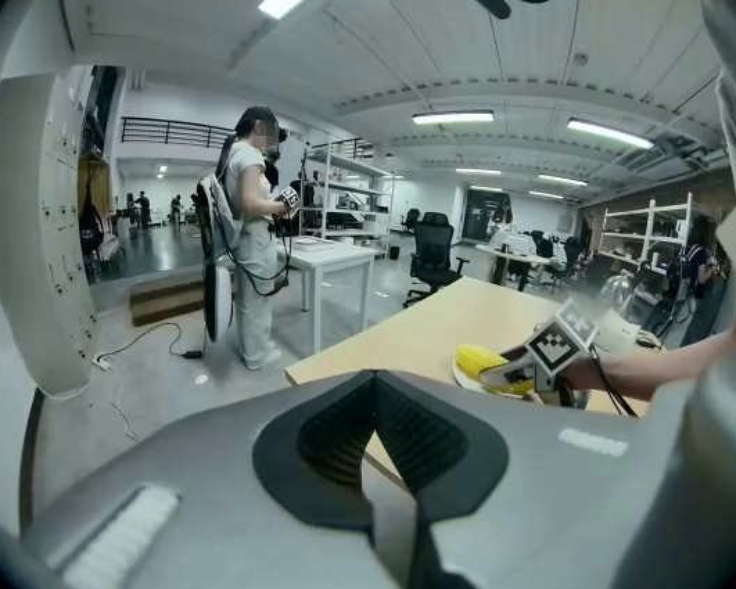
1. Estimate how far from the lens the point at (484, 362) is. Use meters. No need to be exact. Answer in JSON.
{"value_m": 0.4}
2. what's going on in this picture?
it's a fisheye view of a big indoor workspace with tables, shelves and office chairs, where a person in light clothes and a backpack stands by a white table and someone's arm with a patterned marker cube reaches over a wooden table.
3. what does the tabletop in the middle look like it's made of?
it looks like light-coloured wood or a wood laminate.
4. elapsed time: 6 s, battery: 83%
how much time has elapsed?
6 s
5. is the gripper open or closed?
hard to tell from this view
